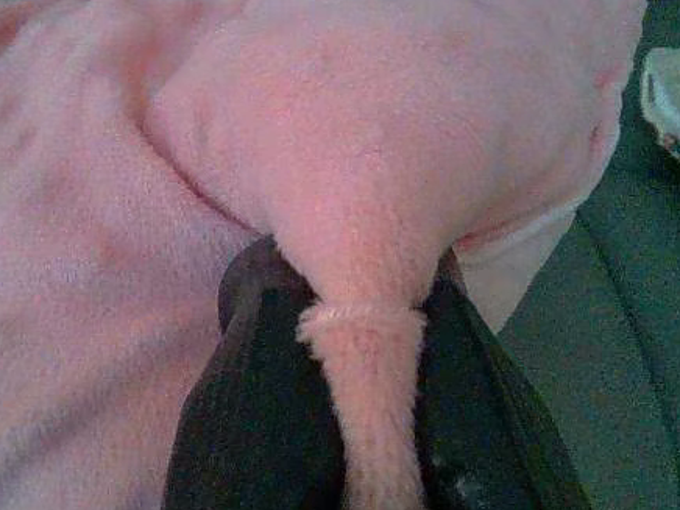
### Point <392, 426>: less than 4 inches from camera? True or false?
true

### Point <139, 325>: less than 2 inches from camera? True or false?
false

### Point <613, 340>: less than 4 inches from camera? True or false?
false

